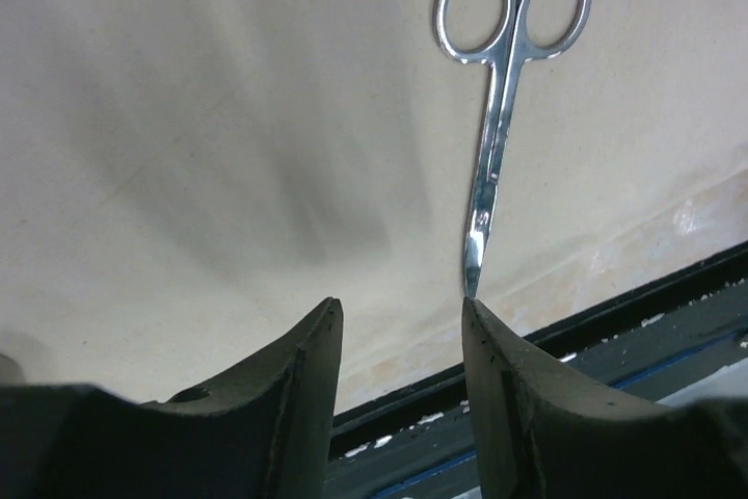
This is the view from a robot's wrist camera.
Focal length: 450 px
Hey, is the thin silver instrument within 200 millimetres of your fingertips right now?
(A) No
(B) Yes
=> (B)
